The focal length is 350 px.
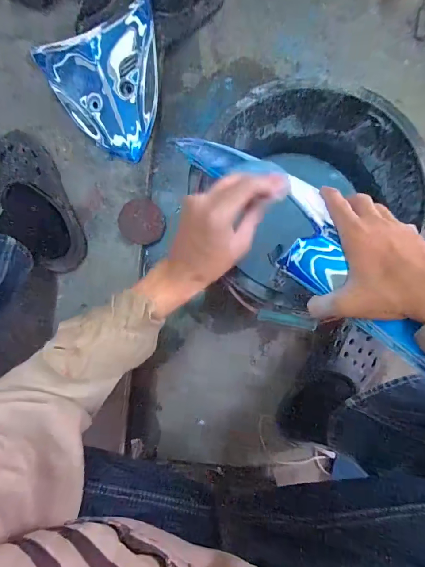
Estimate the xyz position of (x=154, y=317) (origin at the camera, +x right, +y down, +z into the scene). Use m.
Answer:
(-0.060, 0.036, 0.357)

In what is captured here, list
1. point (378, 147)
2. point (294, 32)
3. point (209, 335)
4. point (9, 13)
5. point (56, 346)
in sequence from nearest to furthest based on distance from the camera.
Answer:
point (56, 346)
point (378, 147)
point (209, 335)
point (294, 32)
point (9, 13)

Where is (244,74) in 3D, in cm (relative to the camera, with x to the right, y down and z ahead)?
(7.2, -46.8, 81.7)

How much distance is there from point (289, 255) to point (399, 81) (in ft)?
2.166

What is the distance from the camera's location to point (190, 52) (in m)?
0.830

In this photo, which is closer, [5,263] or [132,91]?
[5,263]

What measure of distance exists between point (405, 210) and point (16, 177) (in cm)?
66.3

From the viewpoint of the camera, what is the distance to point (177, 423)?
688mm

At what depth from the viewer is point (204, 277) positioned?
1.208 feet

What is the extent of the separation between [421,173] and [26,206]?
64.0 centimetres

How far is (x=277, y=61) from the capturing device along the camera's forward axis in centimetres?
81.6

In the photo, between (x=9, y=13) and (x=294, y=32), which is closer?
(x=294, y=32)

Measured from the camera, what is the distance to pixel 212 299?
2.319 feet

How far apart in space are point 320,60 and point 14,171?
0.687 meters

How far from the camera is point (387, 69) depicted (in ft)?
2.571

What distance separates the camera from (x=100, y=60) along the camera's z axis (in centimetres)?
72.8

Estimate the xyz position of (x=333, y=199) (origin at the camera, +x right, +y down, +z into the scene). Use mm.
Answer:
(123, -84, 365)

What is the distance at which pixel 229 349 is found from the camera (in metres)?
0.709

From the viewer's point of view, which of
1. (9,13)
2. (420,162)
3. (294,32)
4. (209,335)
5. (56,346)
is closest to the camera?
(56,346)

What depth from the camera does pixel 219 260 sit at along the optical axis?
1.196 feet

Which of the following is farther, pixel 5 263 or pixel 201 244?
pixel 5 263

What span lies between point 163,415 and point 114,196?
0.458 m

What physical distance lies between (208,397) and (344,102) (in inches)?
22.13
